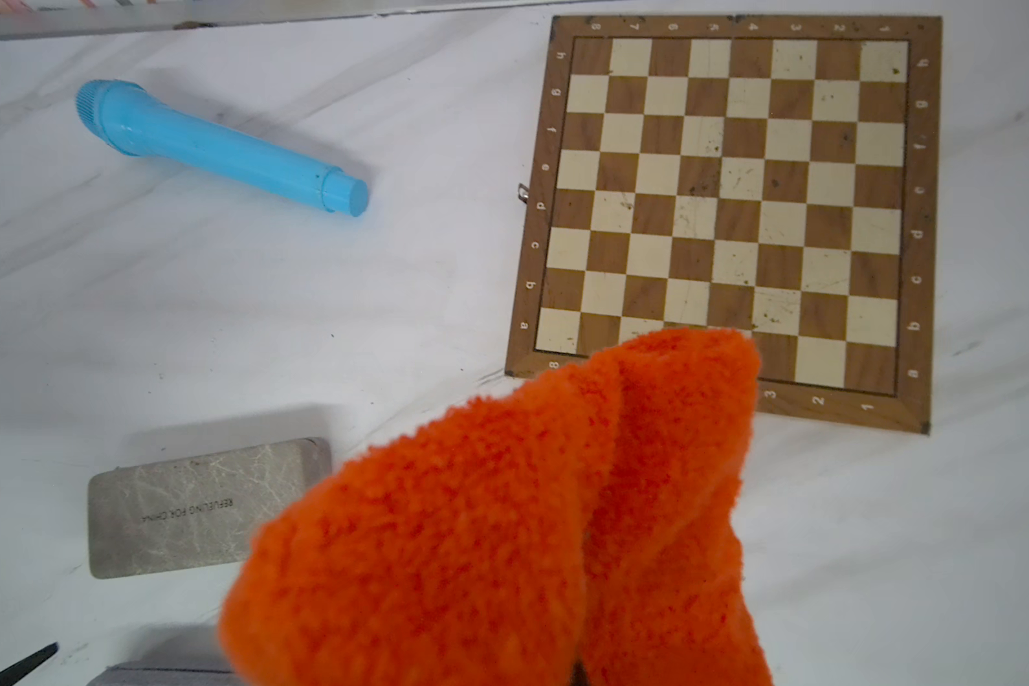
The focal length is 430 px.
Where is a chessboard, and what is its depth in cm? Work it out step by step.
Location: (732, 192)
Edge pixels: (530, 178), (935, 226)
Size in pixels = sqrt((935 - 530)**2 + (226 - 178)**2) = 408 px
Physical size ~ 24.3 cm
Depth = focal length * physical size / size in pixels = 430 * 24.3 / 408 = 25.6 cm
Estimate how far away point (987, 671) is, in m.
0.24
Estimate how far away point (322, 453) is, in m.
0.29
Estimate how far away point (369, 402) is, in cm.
30.6
